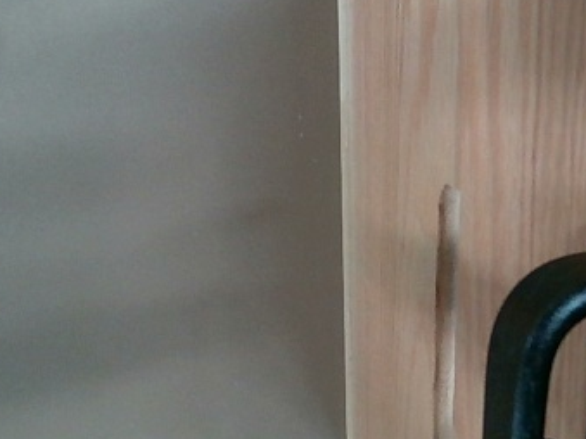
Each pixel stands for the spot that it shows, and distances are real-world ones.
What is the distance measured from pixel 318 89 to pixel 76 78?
12.2 cm

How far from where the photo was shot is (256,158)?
369 mm

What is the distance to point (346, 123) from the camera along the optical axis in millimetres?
365

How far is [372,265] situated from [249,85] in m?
0.114

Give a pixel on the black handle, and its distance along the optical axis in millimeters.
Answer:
(514, 379), 121 millimeters

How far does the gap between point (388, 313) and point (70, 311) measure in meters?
0.173

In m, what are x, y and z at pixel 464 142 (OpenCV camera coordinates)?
(0.056, -0.025, 0.213)

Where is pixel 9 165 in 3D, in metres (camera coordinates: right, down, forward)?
(-0.139, -0.027, 0.348)

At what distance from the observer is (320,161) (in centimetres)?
37.6

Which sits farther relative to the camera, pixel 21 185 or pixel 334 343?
pixel 334 343

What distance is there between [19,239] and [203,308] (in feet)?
0.333

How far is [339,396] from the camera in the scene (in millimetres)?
423

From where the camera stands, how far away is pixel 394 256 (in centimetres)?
30.0

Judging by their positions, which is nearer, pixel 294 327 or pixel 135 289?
pixel 135 289

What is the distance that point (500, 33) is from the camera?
0.595 ft

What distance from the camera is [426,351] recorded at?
272 mm

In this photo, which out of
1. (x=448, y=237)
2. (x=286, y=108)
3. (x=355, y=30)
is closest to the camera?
(x=448, y=237)

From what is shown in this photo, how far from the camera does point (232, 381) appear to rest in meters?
0.405
